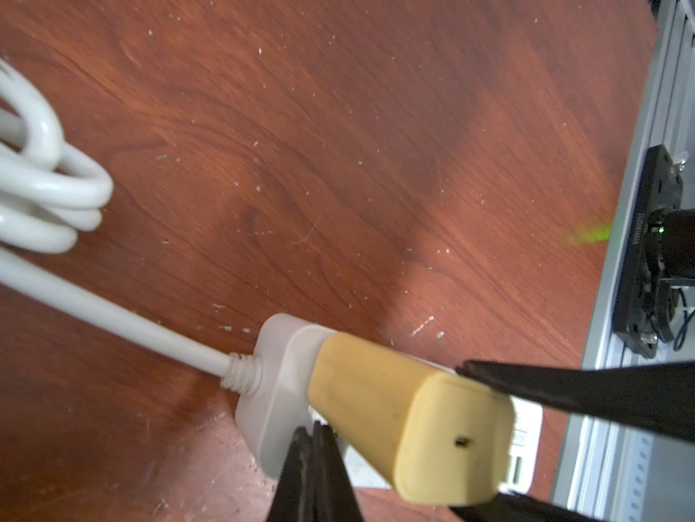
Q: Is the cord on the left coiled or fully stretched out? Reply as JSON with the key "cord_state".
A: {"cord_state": "coiled"}
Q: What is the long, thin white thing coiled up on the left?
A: A white cable
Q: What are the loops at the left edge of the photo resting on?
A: The loops are resting on a reddish-brown wood-grain surface.
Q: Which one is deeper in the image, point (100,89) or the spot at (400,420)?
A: point (100,89)
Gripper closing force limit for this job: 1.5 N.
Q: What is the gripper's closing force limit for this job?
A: The gripper's closing force limit is 1.5 N.
